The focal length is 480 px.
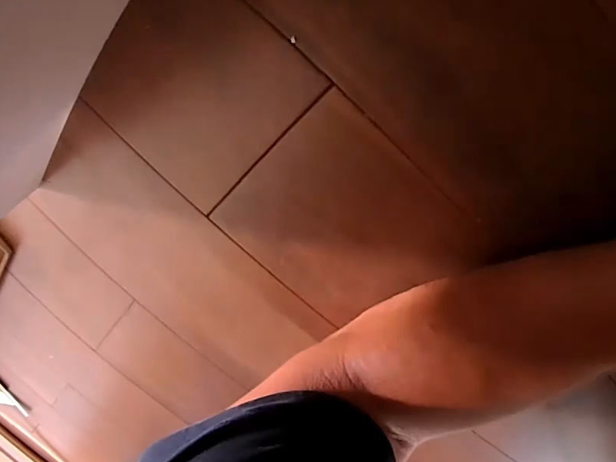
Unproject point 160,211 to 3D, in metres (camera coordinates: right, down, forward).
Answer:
(-0.098, -0.013, 0.306)

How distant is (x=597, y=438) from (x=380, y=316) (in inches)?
10.02

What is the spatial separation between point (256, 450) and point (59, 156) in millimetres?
243

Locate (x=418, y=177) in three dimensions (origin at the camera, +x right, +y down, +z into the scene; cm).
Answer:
(5.7, -2.8, 24.3)

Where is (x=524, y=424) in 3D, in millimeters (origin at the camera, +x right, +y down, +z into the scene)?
(168, 156, 328)

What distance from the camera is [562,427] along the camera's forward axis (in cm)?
32.3

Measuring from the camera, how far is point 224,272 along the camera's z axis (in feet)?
1.054

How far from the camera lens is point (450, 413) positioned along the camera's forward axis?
0.714 ft

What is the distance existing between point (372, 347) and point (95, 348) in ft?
1.065

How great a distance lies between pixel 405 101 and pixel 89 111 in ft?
0.648

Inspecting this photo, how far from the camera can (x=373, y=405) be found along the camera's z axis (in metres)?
0.225

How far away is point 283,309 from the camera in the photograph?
322 millimetres

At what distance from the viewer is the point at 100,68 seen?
25.9 cm

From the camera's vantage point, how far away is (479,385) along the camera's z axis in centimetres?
20.7

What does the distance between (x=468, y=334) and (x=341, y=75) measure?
139mm

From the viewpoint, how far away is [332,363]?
0.236 meters

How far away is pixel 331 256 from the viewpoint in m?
0.289
